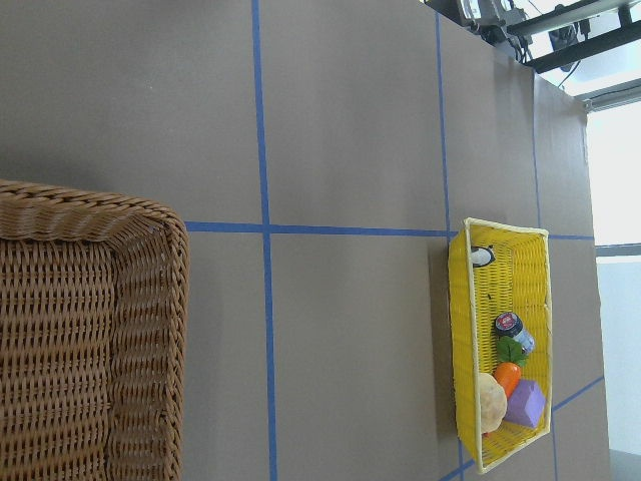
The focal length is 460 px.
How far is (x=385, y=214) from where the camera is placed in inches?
27.13

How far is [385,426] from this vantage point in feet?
2.156

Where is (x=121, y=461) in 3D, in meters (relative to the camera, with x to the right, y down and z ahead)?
(-0.165, 0.182, 0.385)

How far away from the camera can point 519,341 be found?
33.47 inches

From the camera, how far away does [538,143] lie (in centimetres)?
110.6

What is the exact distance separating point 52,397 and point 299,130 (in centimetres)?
38.9

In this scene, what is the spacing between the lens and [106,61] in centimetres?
42.5

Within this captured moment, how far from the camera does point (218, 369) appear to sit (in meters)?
0.482

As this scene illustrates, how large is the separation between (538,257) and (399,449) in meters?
0.478

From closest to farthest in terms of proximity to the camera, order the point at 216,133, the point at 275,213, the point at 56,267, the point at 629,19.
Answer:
1. the point at 56,267
2. the point at 216,133
3. the point at 275,213
4. the point at 629,19

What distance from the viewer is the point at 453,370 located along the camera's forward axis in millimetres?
784

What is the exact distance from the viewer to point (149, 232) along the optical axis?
0.388 meters

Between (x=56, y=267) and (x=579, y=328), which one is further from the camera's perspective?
(x=579, y=328)

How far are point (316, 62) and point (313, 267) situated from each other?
26.9cm

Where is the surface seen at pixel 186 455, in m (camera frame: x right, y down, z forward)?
(-0.130, 0.207, 0.450)

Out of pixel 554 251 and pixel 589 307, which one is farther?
pixel 589 307

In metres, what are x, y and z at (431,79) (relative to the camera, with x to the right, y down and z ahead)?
(0.191, -0.281, 0.801)

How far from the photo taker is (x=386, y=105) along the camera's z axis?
2.327ft

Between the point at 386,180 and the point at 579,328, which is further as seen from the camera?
the point at 579,328

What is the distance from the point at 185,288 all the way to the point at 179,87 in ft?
0.709

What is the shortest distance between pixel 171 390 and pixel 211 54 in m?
0.347

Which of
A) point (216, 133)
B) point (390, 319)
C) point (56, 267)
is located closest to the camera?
point (56, 267)

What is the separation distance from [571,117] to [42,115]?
51.74 inches
